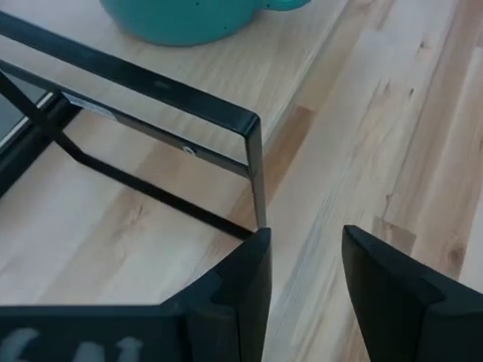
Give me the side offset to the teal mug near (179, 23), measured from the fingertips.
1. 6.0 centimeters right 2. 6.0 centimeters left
2
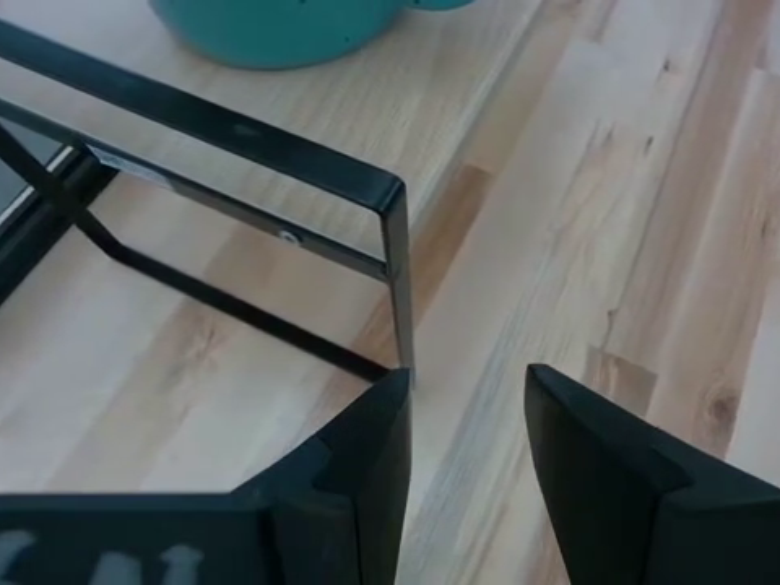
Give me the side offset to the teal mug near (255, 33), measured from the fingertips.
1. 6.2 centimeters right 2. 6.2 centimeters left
2
